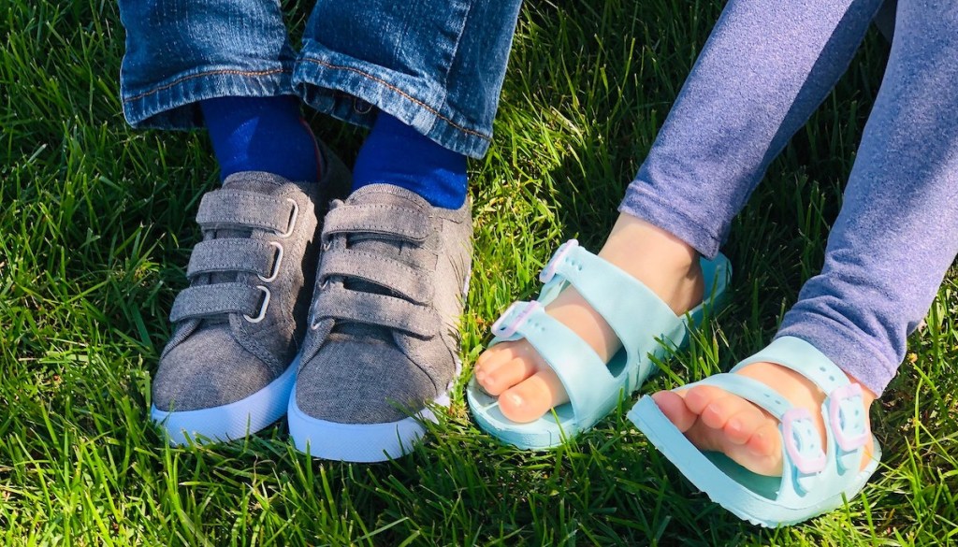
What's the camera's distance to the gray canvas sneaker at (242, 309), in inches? About 32.2 inches.
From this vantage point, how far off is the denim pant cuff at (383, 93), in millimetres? Maybe 823 millimetres.
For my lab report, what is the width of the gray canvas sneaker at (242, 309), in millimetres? 75 millimetres wide.
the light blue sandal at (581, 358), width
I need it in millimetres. roughly 84 millimetres
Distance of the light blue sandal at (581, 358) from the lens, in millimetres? Estimated at 793 millimetres.
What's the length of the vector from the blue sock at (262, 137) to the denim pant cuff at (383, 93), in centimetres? Looks like 9.8 centimetres.
